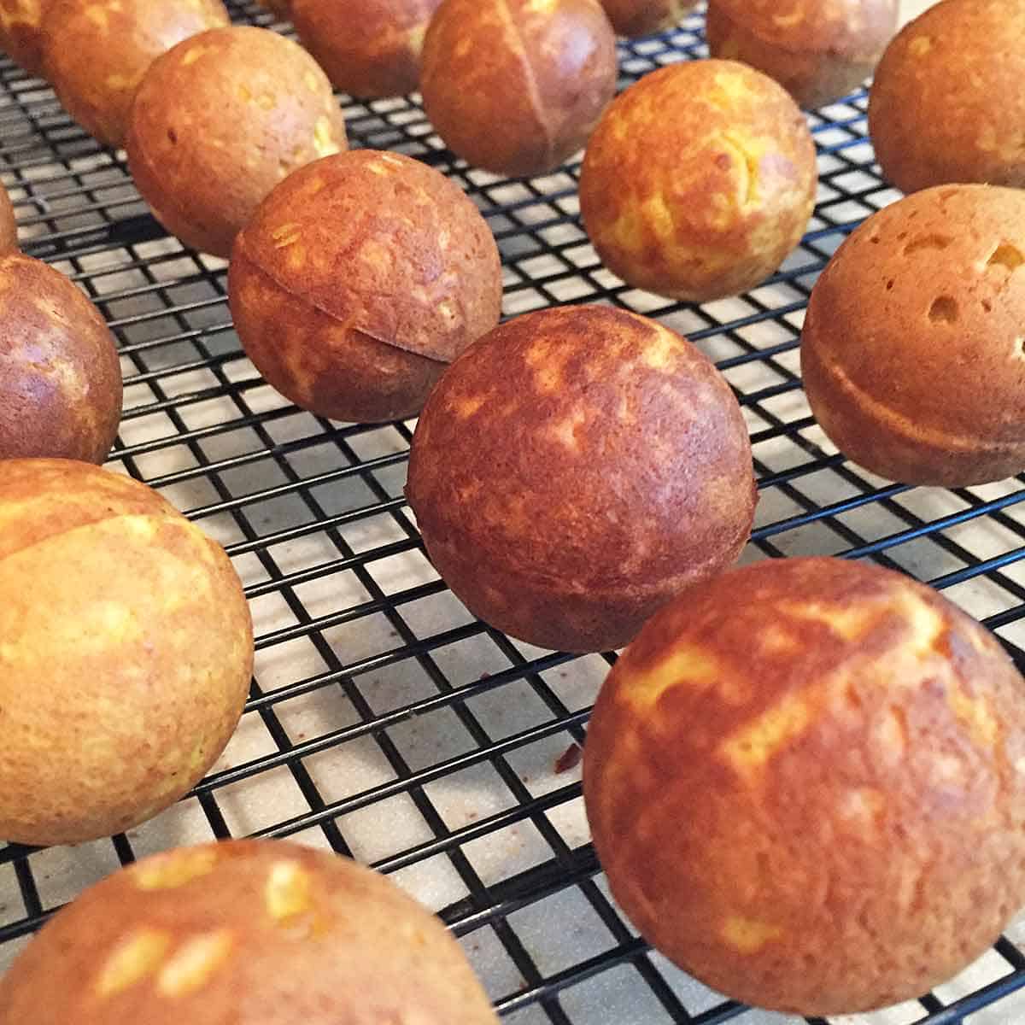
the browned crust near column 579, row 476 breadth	4.0 cm
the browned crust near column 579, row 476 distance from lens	20.7 cm
